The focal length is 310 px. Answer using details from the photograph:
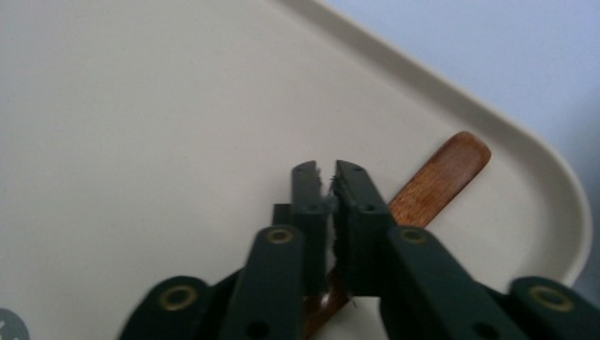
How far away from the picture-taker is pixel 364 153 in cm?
12.4

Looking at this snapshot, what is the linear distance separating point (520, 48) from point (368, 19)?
0.074 meters

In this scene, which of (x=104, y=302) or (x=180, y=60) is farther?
(x=180, y=60)

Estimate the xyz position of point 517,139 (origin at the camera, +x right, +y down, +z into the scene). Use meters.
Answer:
(0.082, -0.011, 0.115)

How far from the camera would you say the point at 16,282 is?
0.368ft

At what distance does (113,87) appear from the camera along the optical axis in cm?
14.6

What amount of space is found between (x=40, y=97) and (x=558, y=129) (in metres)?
0.234

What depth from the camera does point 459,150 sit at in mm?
117

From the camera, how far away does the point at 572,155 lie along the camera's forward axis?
0.123 meters

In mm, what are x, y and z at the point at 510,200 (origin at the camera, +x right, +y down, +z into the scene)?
(78, 11, 113)

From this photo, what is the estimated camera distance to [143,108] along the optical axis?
14.0 cm

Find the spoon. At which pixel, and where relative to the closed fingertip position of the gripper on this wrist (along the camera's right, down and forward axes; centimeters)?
[445, 170], offset (4.5, -0.6, 0.1)

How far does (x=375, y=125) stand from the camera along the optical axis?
12.9 centimetres

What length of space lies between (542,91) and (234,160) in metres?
0.139

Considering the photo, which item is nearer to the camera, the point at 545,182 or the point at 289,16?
the point at 545,182

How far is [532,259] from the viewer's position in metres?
0.103

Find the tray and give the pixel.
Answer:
(142,106)

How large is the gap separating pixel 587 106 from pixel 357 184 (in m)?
0.122
